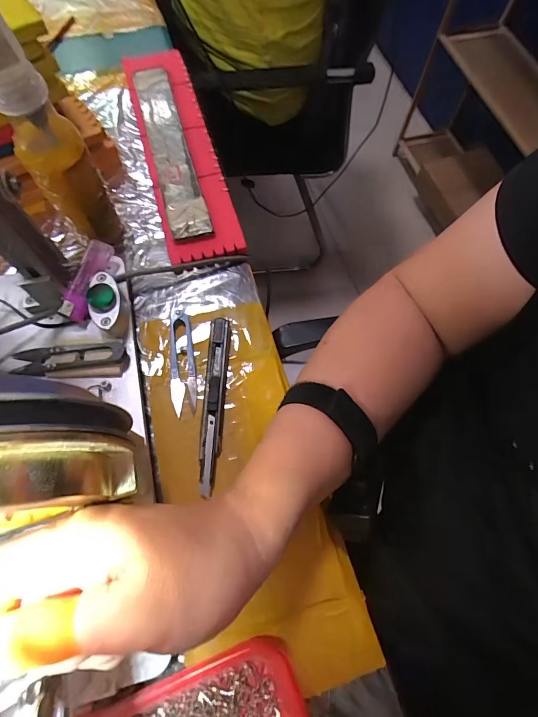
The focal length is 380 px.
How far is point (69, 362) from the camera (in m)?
0.319
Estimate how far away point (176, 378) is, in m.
0.350
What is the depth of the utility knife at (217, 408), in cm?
33.2
